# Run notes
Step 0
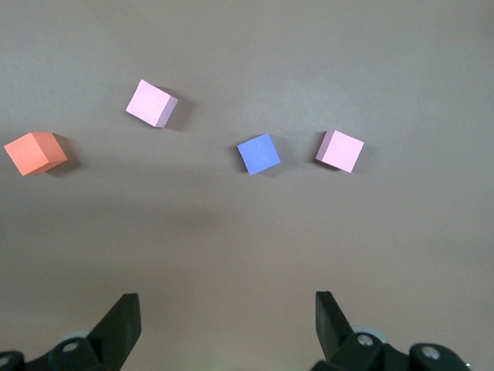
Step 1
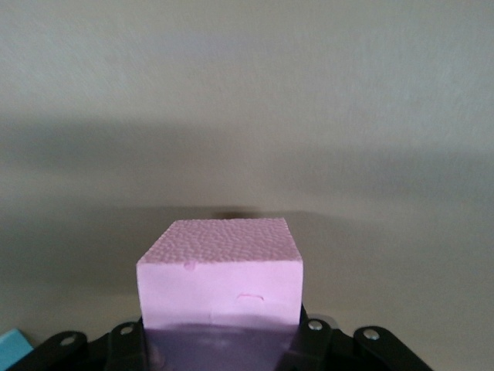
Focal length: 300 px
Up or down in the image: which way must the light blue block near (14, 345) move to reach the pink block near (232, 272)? up
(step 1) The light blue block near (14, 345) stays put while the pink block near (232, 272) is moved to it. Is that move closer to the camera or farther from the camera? farther
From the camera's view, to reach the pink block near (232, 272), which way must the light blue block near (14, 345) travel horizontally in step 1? right
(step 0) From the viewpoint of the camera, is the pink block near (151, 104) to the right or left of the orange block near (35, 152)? right
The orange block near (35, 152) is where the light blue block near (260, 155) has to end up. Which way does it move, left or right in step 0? left
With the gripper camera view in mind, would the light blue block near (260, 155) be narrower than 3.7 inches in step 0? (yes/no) yes
